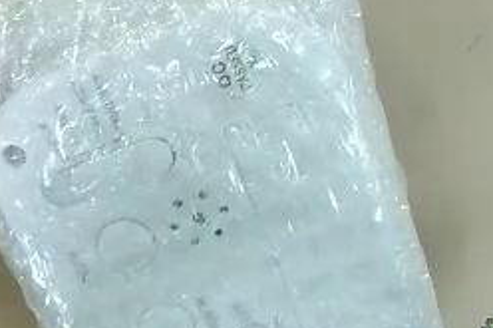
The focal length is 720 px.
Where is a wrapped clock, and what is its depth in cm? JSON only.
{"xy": [209, 249], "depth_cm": 13.5}
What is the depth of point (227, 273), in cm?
13.8
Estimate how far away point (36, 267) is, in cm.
13.5
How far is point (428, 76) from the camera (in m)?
0.18
